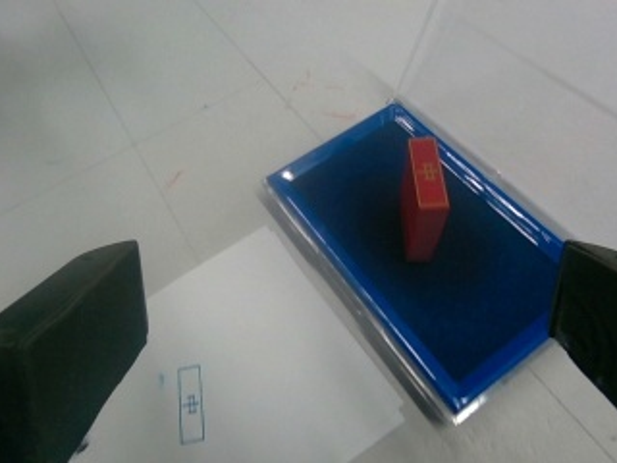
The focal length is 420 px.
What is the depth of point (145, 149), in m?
0.25
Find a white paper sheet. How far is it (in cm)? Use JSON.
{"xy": [247, 367], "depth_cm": 17.9}
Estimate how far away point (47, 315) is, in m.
0.06
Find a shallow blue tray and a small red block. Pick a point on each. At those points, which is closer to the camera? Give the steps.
Shallow blue tray: pixel (363, 290), depth ≈ 17.5 cm
Small red block: pixel (425, 197), depth ≈ 14.5 cm
Comparison: 14.5 < 17.5
Closer: small red block
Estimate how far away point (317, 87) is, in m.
0.26
